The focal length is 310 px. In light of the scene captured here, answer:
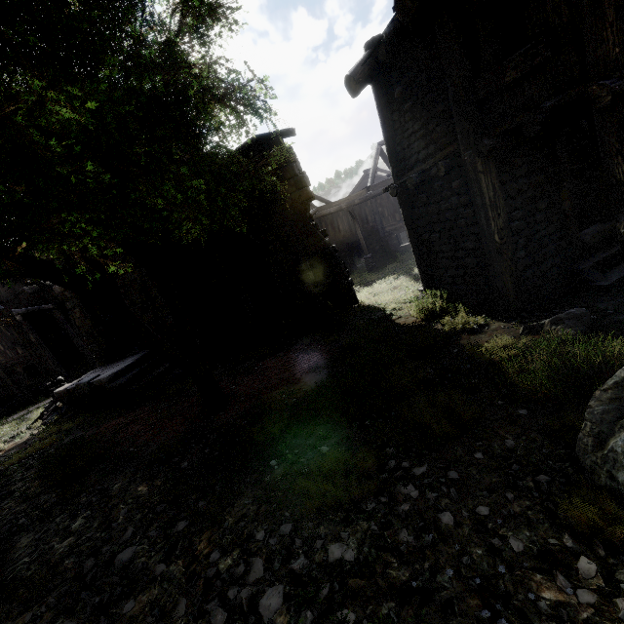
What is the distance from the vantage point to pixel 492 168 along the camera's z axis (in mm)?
6191

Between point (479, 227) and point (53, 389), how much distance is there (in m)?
17.2

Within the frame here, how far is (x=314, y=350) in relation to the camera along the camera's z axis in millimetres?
9164

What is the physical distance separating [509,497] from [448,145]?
667 centimetres

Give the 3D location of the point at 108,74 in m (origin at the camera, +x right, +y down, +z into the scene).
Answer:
(-2.47, -2.89, 3.80)

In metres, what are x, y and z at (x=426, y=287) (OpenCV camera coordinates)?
(3.43, -0.74, 9.33)

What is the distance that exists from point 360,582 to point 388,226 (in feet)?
72.6

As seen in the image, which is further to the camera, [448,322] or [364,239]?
[364,239]

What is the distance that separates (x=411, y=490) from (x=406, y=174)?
25.2 ft

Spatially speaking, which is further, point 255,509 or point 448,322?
point 448,322

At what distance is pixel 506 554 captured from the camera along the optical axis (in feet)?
8.44

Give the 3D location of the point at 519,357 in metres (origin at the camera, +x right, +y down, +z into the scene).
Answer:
(3.19, 0.70, 4.80)

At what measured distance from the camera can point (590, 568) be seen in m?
2.29

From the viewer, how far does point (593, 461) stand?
2.69 meters

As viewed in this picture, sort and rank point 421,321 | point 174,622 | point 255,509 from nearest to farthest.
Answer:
point 174,622
point 255,509
point 421,321

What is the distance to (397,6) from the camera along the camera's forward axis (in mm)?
5656

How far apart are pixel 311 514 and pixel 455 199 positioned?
22.6 feet

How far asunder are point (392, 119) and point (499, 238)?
431 centimetres

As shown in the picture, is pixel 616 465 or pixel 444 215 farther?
pixel 444 215

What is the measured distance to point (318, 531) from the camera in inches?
130

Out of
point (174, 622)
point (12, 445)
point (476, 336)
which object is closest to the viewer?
point (174, 622)

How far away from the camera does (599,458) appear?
265 cm

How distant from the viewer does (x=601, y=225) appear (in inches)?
290
